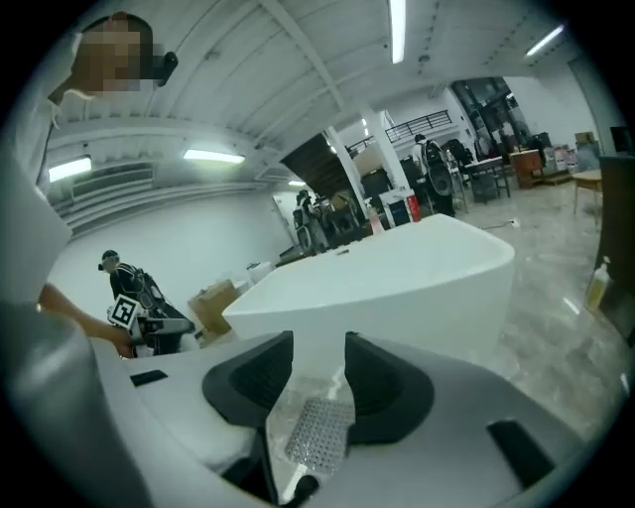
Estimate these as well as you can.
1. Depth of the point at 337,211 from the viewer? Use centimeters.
291
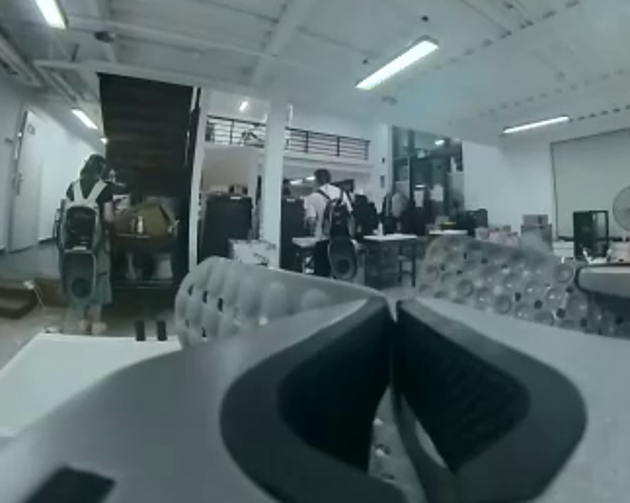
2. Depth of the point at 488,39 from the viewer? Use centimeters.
203
